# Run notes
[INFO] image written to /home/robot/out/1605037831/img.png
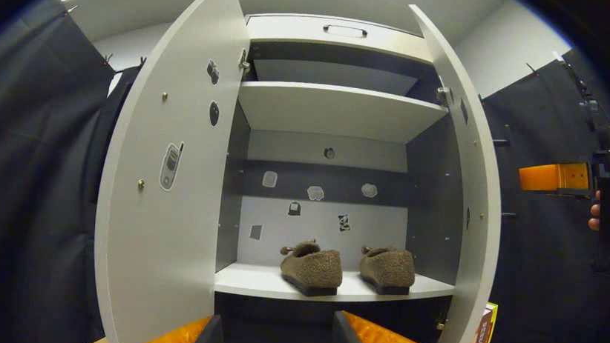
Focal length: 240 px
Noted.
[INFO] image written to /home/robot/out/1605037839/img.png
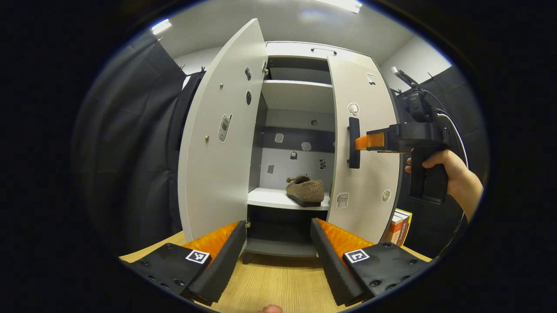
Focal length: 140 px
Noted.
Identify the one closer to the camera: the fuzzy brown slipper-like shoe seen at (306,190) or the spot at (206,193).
The spot at (206,193).

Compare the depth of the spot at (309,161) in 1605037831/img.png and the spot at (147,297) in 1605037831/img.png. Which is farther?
The spot at (309,161) in 1605037831/img.png.

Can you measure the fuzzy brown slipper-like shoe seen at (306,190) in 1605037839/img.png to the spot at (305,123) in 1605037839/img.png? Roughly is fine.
461 mm.

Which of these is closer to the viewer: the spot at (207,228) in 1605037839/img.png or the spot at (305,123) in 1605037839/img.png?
The spot at (207,228) in 1605037839/img.png.

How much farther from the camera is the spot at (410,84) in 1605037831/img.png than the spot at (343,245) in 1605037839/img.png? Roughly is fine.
577 mm.

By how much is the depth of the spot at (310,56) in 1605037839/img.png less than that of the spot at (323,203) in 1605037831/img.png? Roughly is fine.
286 mm.

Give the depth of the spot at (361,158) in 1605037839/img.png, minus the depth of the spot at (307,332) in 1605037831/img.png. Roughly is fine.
-135 mm.

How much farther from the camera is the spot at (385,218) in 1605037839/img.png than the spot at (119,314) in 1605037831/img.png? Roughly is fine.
212 mm.

